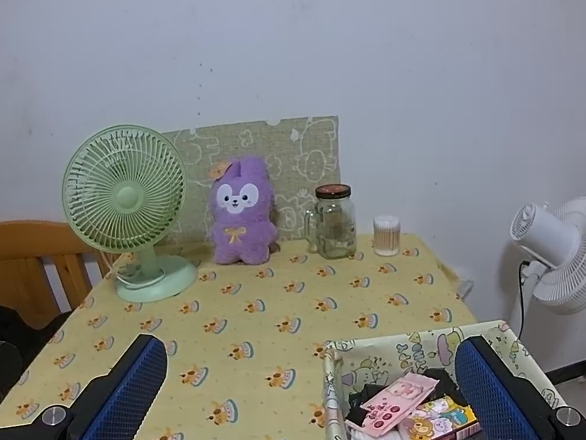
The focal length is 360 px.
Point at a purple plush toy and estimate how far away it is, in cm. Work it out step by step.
Pixel: (242, 194)
Edges: (237, 159), (247, 263)
Size in pixels = √((247 - 237)² + (263 - 159)²) = 104 px
True size ≈ 22.2 cm
Depth = focal length · true size / size in pixels = 360 · 22.2 / 104 = 76.8 cm
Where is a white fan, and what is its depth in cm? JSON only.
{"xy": [574, 244], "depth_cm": 64.7}
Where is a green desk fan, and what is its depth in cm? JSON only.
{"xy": [125, 178], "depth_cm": 50.4}
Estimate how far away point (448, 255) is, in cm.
87.1
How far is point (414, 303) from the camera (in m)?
0.557
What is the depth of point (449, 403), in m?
0.285
